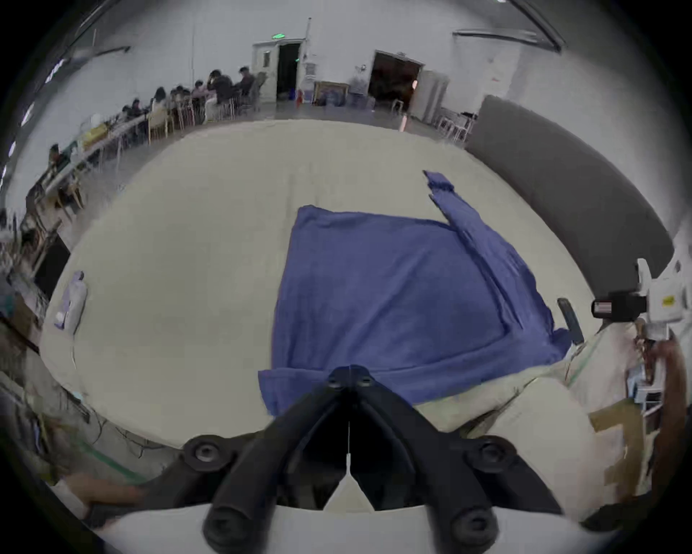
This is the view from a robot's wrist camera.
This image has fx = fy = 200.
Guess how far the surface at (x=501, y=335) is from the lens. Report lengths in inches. 11.3 in.
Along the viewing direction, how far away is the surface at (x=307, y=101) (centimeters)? 442.3 cm.
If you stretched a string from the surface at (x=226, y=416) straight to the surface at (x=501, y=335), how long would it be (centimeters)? 43.5 cm.
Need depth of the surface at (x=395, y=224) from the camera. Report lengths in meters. 0.422 m.
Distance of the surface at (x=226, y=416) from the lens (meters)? 0.182 m.
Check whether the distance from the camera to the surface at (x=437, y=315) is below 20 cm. No.
